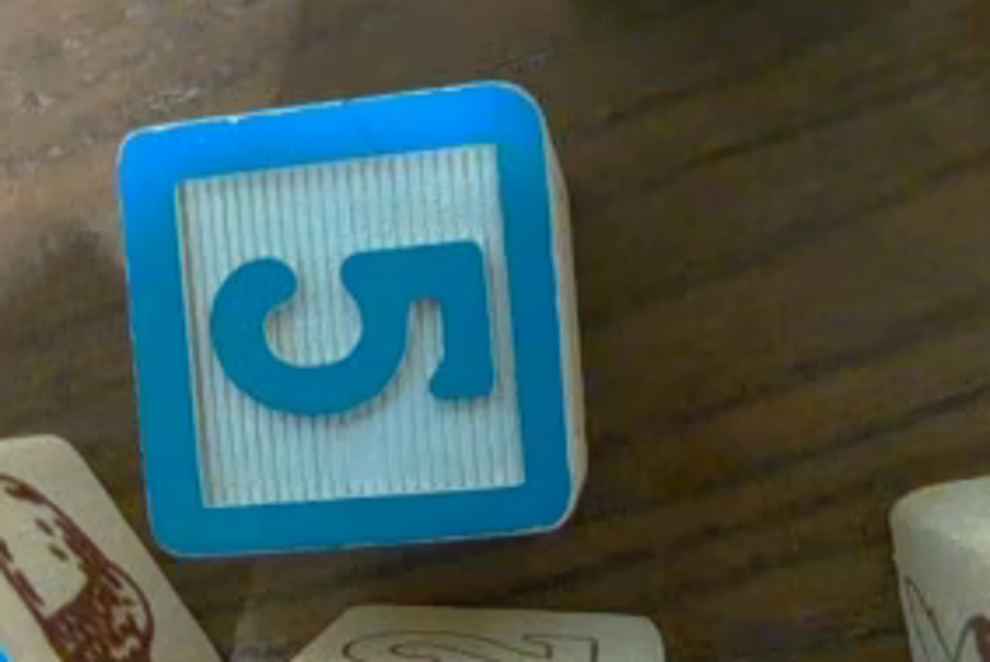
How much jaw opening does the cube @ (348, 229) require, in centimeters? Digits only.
3.0
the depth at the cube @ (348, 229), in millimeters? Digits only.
76
